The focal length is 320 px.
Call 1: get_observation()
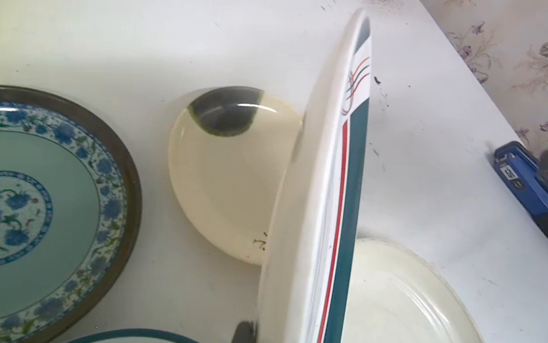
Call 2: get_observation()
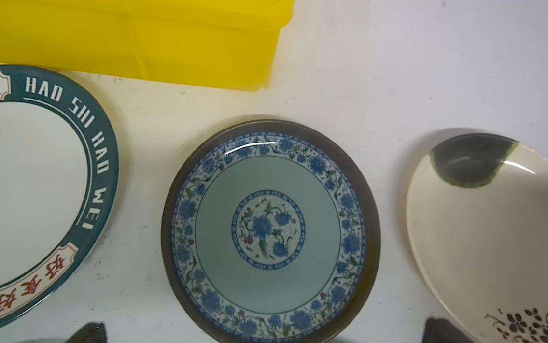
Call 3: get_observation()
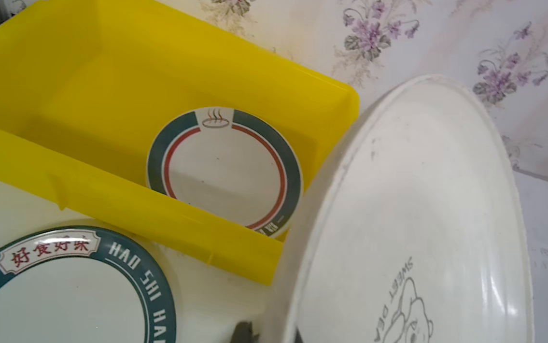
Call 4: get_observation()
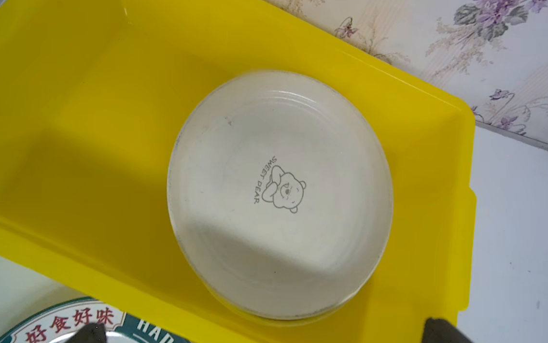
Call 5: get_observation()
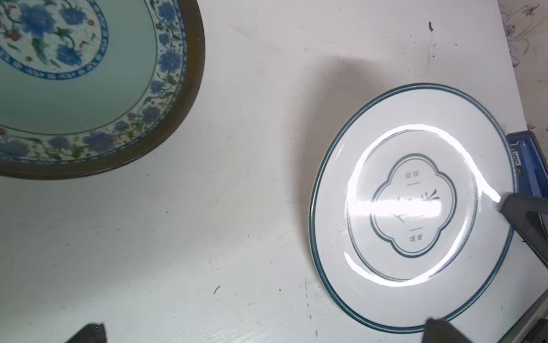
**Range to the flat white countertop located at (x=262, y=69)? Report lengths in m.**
0.24 m

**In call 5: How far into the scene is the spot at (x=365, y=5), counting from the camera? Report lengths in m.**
0.33 m

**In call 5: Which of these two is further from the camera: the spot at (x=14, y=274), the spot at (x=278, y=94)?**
the spot at (x=278, y=94)

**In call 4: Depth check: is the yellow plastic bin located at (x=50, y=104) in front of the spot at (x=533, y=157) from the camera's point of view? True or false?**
true

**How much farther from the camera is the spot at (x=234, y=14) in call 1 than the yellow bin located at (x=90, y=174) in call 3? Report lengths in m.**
0.11 m

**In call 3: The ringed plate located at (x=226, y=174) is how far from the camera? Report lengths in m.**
0.39 m

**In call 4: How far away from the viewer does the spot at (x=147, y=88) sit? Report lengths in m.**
0.32 m

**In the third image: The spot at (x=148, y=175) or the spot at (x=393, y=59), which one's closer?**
the spot at (x=148, y=175)

